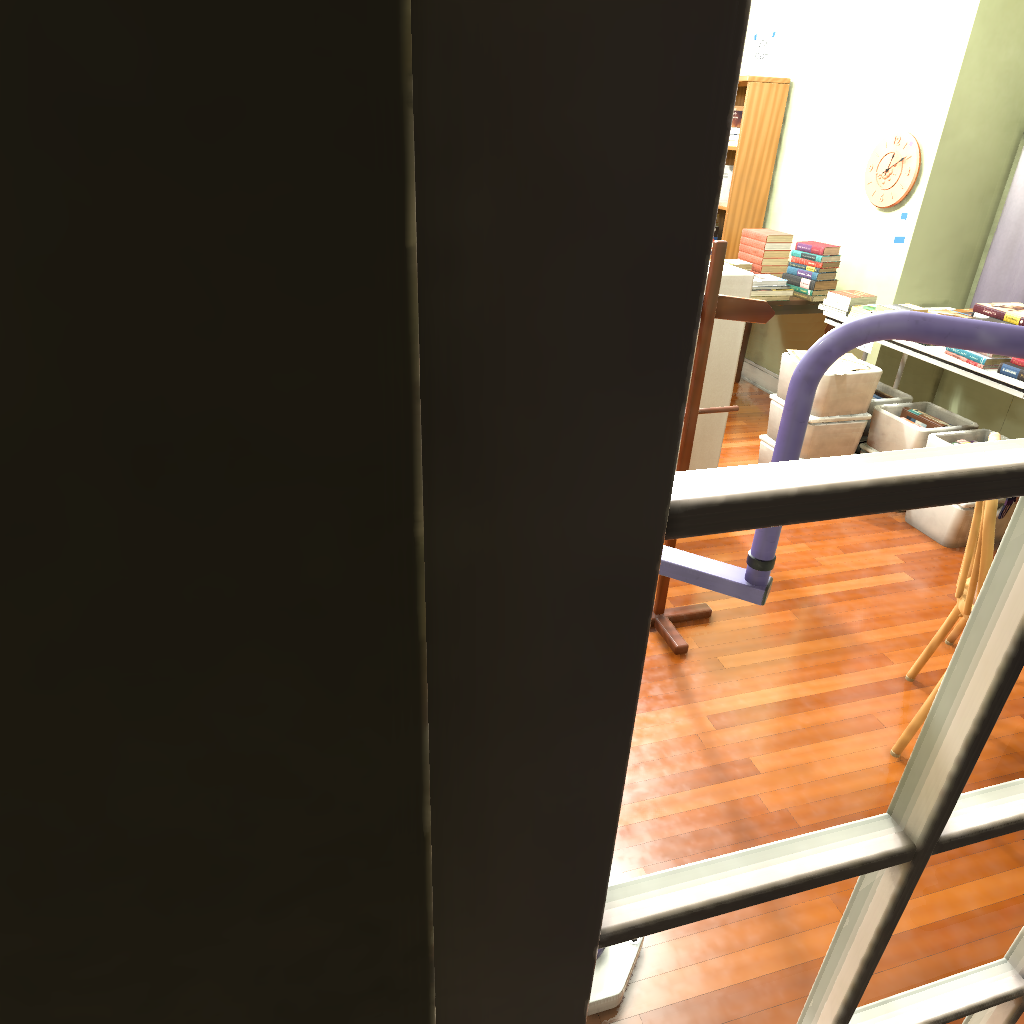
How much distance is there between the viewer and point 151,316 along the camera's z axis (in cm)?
13.6

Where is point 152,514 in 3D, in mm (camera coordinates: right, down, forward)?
(-77, 1, 155)

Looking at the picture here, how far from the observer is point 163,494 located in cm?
15.3

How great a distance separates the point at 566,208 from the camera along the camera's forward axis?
0.21 metres

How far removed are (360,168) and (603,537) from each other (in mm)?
165

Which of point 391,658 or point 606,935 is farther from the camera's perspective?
point 606,935

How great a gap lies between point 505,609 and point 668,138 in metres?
0.17

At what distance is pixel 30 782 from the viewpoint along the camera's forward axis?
0.18 m

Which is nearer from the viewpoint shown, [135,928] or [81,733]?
[81,733]

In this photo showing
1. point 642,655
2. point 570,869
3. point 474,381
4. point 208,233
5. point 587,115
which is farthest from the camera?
point 570,869

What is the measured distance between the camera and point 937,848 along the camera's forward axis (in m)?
0.48

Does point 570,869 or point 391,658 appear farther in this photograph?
point 570,869

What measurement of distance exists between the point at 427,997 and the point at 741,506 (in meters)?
0.23

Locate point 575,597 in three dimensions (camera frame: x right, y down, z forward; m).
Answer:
(0.025, 0.033, 0.278)

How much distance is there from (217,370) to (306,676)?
8.3cm

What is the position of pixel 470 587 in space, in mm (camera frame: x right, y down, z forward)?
(-15, 28, 262)

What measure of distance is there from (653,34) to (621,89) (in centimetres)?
1.5

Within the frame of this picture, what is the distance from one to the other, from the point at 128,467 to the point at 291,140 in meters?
0.07

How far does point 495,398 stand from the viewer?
230 mm

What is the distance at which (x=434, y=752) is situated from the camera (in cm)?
29.7

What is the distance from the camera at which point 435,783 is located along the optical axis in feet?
1.00

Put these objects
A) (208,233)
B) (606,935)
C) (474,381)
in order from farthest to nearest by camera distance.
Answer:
1. (606,935)
2. (474,381)
3. (208,233)

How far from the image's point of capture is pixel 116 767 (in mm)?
183
